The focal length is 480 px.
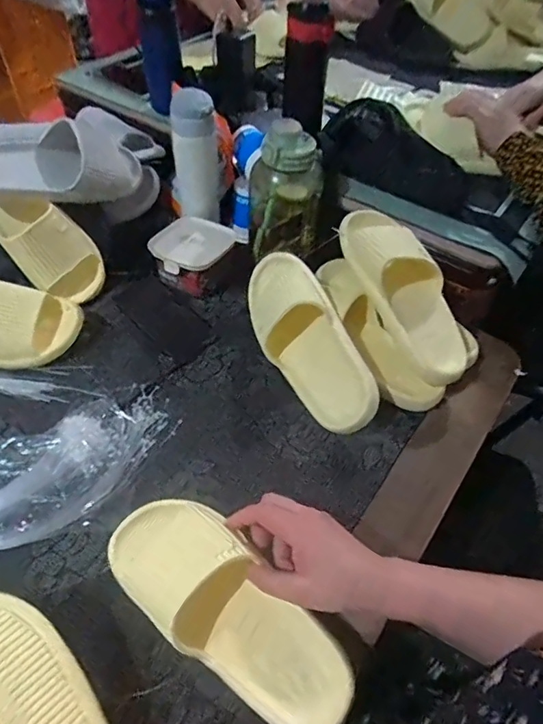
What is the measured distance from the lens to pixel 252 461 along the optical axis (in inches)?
21.62

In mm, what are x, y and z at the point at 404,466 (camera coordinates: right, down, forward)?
(194, 152, 695)

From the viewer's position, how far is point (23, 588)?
1.461 feet

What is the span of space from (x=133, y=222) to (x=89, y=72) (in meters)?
0.413

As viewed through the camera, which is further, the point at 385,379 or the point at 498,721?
the point at 385,379

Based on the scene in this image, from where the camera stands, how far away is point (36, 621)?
385 mm

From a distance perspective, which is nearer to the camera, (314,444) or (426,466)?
(314,444)

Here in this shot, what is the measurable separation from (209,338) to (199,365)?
1.99 inches

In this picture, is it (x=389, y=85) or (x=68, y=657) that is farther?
(x=389, y=85)

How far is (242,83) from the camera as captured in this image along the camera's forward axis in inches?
35.76

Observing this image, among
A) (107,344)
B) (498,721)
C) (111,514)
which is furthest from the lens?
(107,344)

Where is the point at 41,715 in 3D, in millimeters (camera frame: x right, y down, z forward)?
(-166, 255, 344)

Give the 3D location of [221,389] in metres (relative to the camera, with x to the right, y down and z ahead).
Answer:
(-0.065, 0.035, 0.612)

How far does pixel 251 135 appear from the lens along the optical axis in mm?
722

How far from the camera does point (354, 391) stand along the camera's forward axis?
544 mm

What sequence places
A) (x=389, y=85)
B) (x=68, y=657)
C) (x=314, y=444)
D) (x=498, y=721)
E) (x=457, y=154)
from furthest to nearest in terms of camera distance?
(x=389, y=85) > (x=457, y=154) > (x=314, y=444) > (x=68, y=657) > (x=498, y=721)

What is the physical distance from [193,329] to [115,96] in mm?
585

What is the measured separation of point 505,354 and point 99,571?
22.86 inches

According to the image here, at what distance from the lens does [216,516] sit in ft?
1.528

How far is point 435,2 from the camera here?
110.7cm

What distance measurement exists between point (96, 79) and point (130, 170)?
35.2 centimetres

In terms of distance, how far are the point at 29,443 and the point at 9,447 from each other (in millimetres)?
22

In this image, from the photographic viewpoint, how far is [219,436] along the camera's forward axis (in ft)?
1.855
